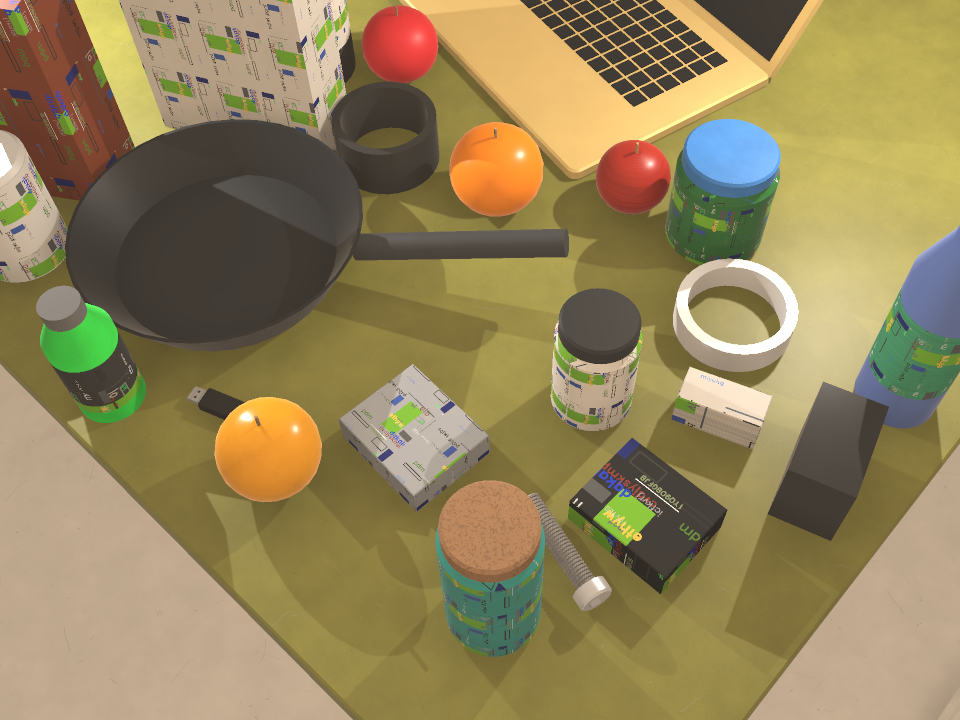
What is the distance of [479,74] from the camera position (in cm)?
98.8

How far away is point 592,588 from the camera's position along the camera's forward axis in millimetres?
685

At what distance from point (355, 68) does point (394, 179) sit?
17.3 cm

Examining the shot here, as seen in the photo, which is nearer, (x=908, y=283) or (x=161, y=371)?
(x=908, y=283)

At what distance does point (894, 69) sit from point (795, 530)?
50.6 centimetres

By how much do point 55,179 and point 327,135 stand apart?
238 millimetres

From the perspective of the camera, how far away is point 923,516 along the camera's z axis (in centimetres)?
147.4

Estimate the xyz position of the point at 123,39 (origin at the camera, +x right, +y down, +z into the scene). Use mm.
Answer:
(-358, -322, 1048)

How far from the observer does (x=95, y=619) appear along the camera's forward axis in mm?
1421

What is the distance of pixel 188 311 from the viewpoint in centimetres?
84.8

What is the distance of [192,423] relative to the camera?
2.601 ft

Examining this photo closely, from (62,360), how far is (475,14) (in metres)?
0.544

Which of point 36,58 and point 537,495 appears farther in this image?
point 36,58

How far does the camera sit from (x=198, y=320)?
84.2 cm

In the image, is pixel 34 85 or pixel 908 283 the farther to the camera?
pixel 34 85

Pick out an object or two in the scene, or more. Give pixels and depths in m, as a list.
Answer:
- pan (240,235): 0.892 m
- bottle (89,356): 0.729 m

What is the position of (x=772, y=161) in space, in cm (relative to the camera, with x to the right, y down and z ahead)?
(22.3, -15.1, 79.5)

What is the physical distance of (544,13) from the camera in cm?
103.4
